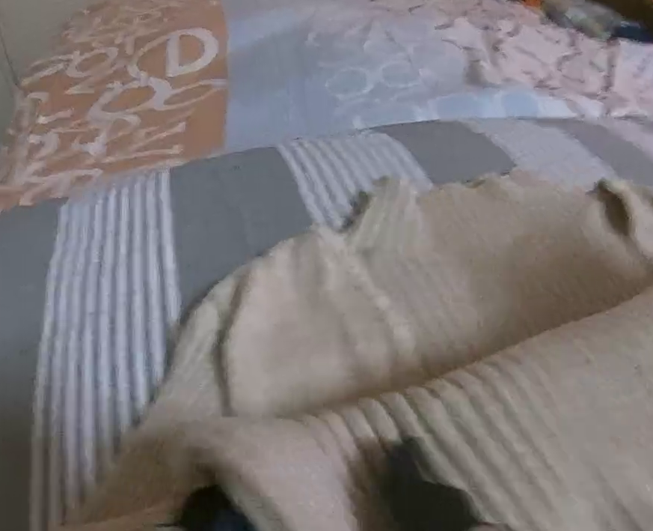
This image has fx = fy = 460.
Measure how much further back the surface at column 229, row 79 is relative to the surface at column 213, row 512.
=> 84.1 centimeters.
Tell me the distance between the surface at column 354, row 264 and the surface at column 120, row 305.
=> 13.2 centimeters.
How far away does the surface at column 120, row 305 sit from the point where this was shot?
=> 24.0 centimeters.
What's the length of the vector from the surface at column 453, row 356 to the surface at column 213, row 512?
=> 14.6 centimeters.
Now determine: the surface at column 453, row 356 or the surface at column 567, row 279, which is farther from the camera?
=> The surface at column 567, row 279.
